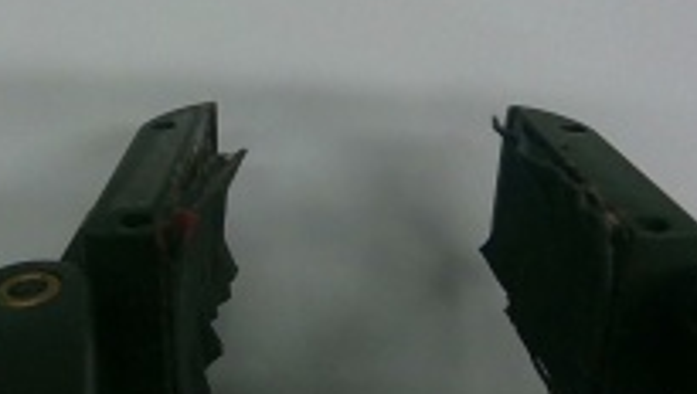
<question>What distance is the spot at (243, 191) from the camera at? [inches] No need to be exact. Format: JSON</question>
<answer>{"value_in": 5}</answer>
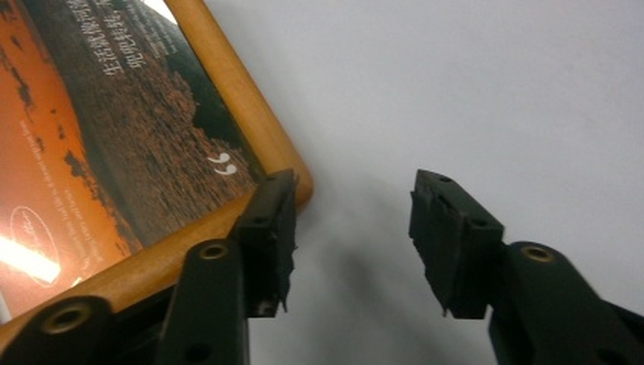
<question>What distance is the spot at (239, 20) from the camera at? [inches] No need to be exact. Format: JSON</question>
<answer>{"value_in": 8}</answer>
